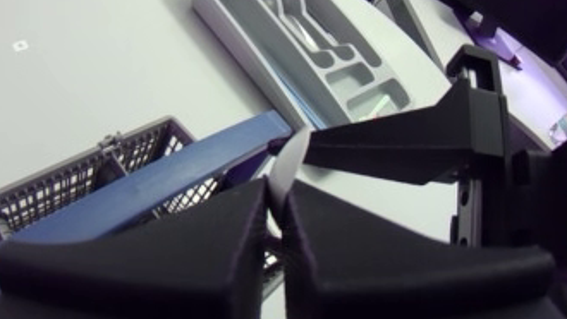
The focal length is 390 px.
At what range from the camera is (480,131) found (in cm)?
13.5

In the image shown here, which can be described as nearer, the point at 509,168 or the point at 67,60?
the point at 509,168

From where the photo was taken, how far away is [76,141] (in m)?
0.363

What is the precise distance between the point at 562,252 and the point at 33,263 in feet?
0.466

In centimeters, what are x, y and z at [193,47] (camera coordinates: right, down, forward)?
(-12.8, -15.7, 52.3)

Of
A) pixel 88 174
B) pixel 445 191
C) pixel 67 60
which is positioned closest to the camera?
pixel 88 174

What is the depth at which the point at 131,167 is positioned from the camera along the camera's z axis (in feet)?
0.950

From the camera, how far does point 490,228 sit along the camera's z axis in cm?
13.3

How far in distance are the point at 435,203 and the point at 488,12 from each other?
0.891 meters

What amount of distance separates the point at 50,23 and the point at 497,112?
1.630 feet

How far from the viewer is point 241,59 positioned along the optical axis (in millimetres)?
533

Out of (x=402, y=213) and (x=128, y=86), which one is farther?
(x=402, y=213)

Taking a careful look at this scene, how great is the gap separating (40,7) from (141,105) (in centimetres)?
20.8

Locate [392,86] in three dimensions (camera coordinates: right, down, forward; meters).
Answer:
(0.200, -0.129, 0.683)

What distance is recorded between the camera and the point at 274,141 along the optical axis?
0.679ft

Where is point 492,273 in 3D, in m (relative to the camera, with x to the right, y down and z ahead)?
(0.024, 0.014, 0.040)

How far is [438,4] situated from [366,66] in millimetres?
857

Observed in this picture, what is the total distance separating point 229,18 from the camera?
1.658 ft

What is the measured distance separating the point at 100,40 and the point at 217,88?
0.553 ft

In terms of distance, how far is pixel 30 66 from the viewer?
0.371 meters

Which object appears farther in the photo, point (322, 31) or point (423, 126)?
point (322, 31)

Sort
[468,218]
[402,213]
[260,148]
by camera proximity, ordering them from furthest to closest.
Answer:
[402,213]
[260,148]
[468,218]

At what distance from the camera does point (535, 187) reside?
0.402ft
